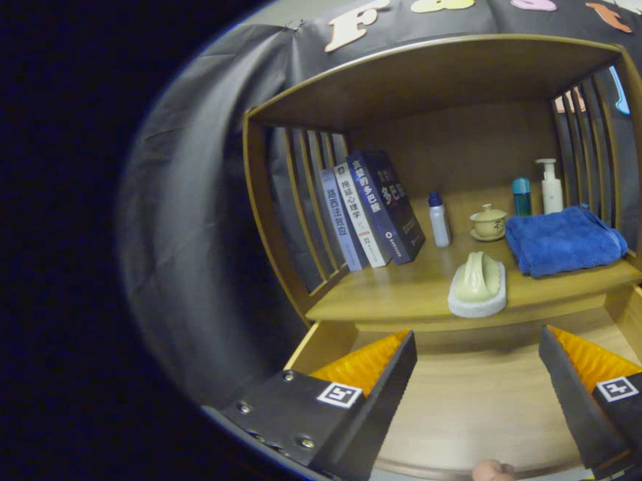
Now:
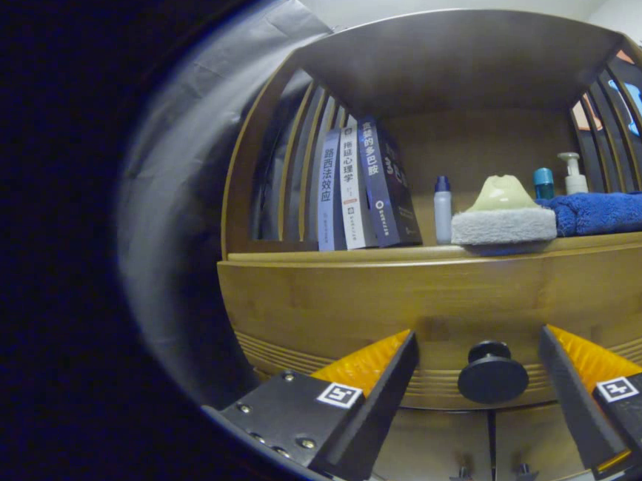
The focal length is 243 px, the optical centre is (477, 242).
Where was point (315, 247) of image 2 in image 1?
[347, 270]
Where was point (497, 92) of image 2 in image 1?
[475, 95]
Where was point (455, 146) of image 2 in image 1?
[441, 150]
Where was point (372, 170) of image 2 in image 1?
[374, 208]
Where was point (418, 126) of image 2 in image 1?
[402, 131]
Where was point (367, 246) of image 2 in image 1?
[387, 264]
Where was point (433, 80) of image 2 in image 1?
[407, 97]
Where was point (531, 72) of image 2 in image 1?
[509, 79]
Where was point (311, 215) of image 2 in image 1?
[337, 248]
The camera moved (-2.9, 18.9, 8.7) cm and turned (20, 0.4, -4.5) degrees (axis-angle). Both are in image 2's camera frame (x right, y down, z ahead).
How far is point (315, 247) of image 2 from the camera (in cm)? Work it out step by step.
Same point in image 1: (347, 270)
Lens distortion: too large to triangulate
Depth: about 32.6 cm
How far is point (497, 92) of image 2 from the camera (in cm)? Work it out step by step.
Same point in image 1: (475, 95)
Lens distortion: too large to triangulate
Depth: about 43.5 cm
